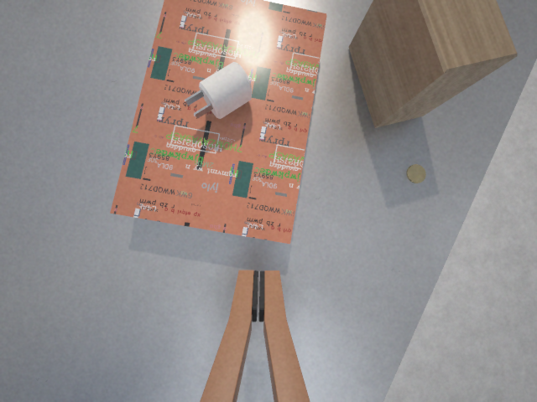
When the block and the charger are compared by distance to the fingertips, the closer is the charger.
Measured at the fingertips, my distance to the coin is 20 centimeters.
In the gripper's forward direction, the gap from the tips to the book measures 11 centimeters.
The fingertips would come level with the spot at pixel (180,41) after a forward move of 17 centimeters.
The gap from the gripper tips to the spot at pixel (75,139) is around 23 centimeters.
The spot at pixel (342,115) is located 19 centimeters from the end effector's fingertips.
